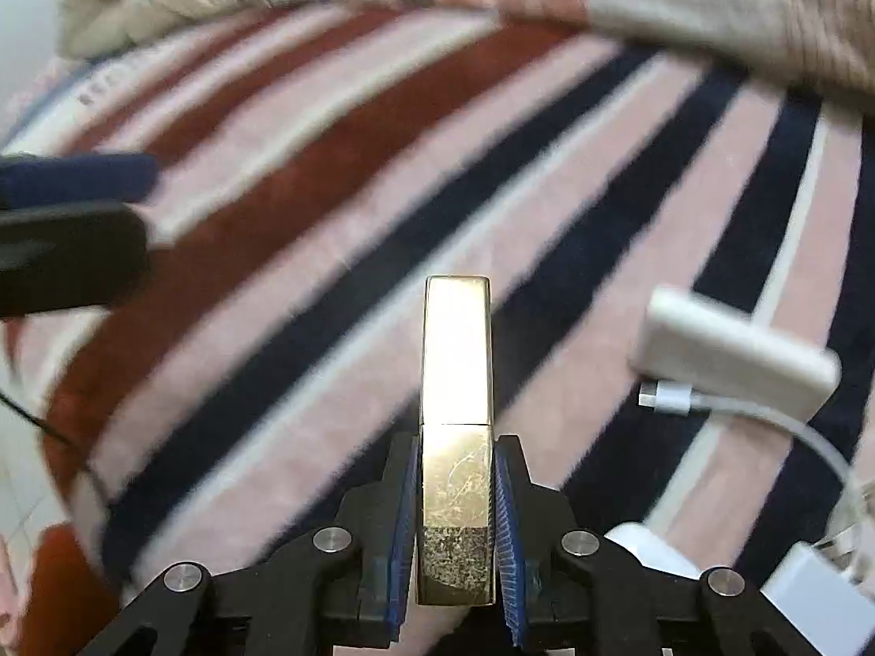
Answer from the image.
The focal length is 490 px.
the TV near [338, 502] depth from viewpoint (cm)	Can't see any TV
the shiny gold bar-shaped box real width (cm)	1.7
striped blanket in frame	Yes
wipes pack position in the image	Not in this picture
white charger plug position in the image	[824, 601]
